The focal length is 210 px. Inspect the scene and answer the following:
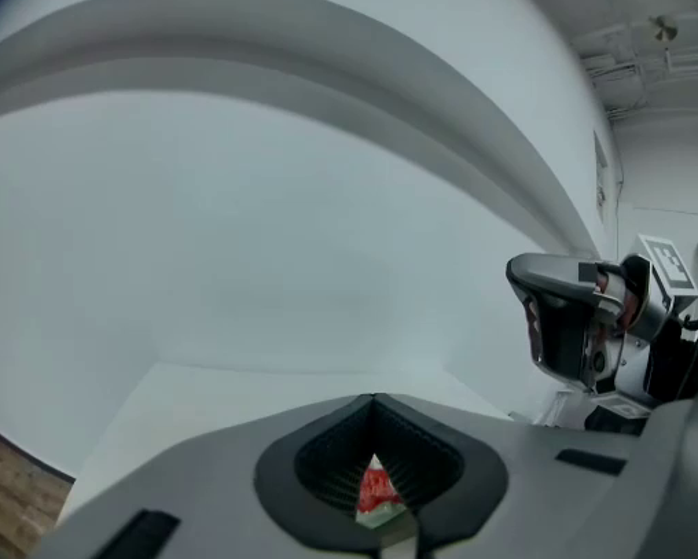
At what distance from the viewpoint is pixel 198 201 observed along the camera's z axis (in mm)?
354

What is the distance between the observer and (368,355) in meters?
0.522

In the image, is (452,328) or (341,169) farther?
(452,328)

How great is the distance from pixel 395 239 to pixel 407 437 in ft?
1.523

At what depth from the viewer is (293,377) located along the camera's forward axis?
448mm

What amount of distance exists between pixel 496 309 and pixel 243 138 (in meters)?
0.930

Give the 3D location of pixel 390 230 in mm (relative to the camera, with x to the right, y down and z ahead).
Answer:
(100, -121, 489)

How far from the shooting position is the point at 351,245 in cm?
46.4

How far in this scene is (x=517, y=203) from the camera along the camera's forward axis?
2.098 feet

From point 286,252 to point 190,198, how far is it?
0.221 metres

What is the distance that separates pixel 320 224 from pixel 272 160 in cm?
16.5

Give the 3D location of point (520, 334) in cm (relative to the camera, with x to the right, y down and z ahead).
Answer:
(82.1, 25.7, 78.4)

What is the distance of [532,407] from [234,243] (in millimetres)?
1904

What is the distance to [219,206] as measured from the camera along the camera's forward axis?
0.369 metres

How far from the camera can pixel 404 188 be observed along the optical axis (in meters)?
0.483

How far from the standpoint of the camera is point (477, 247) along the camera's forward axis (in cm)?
59.3

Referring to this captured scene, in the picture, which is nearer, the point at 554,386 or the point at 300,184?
the point at 300,184

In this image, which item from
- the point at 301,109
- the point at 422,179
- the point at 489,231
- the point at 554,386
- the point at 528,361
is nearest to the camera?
the point at 301,109

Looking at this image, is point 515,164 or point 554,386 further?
point 554,386

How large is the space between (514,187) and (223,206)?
0.930 metres

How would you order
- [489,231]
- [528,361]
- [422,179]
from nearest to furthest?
[422,179] → [489,231] → [528,361]

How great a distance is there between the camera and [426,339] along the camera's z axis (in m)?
0.577

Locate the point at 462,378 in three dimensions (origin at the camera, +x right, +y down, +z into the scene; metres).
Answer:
(0.432, 0.381, 0.674)
